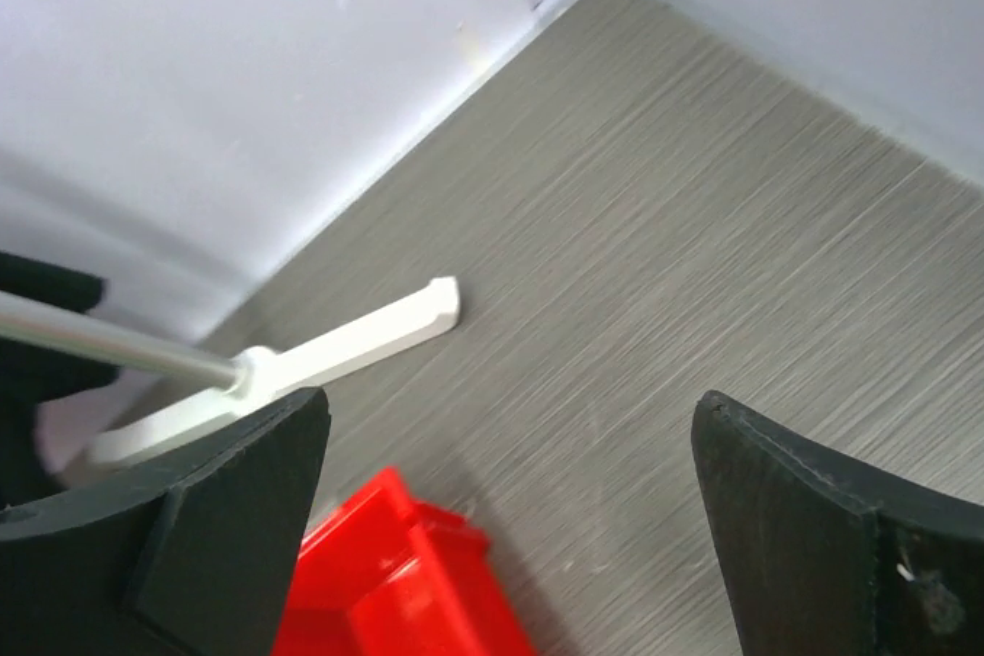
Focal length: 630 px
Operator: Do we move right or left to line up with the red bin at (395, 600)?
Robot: Left
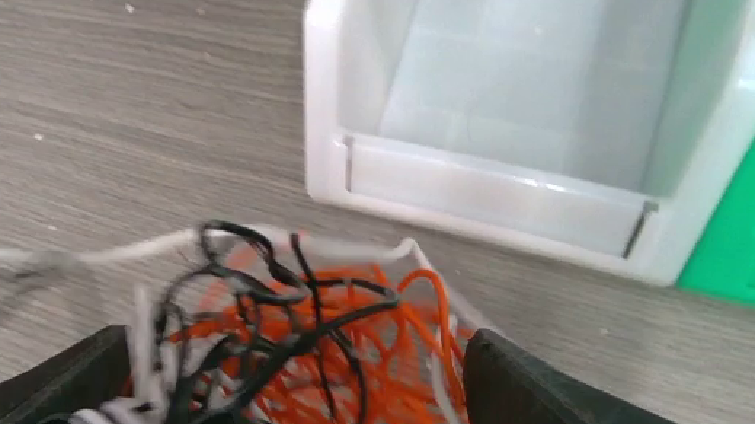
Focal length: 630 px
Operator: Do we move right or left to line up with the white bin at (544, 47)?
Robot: Right
